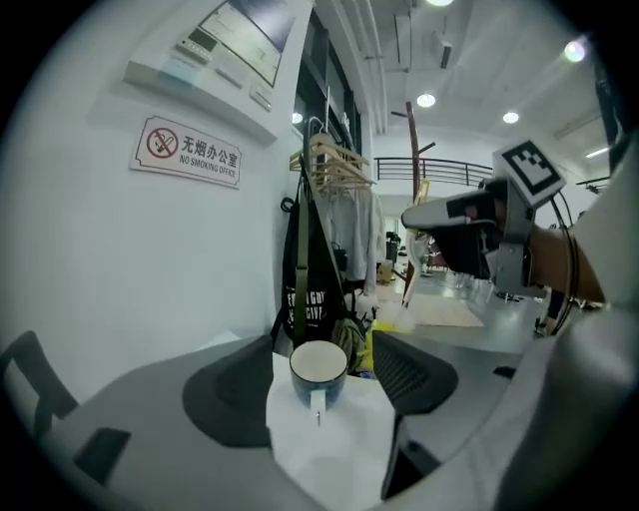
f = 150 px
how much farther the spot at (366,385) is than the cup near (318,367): 5 cm
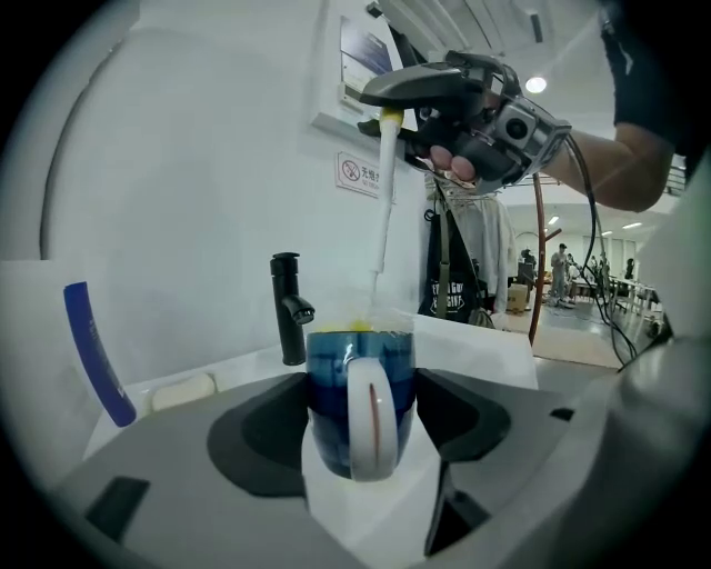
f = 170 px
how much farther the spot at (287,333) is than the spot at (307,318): 7 cm
